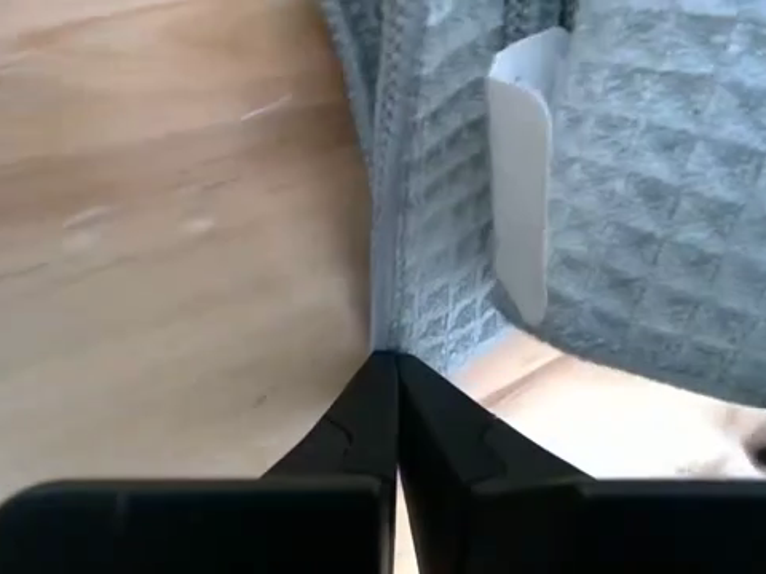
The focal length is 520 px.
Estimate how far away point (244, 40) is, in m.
0.073
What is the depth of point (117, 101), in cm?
6.6
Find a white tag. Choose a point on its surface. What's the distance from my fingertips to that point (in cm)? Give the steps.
Where the fingertips would meet: at (395, 382), depth ≈ 11.0 cm
White tag: at (529, 62), depth ≈ 9.4 cm
Forward = object depth − fingertip depth = 9.4 − 11.0 = -1.6 cm
Right of the fingertips ≈ 2.3 cm
Down from the fingertips ≈ -6.1 cm
Straight-line distance = √(forward² + right² + down²) = √((-1.6)² + 2.3² + (-6.1)²) = 6.7 cm
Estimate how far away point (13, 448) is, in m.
0.071
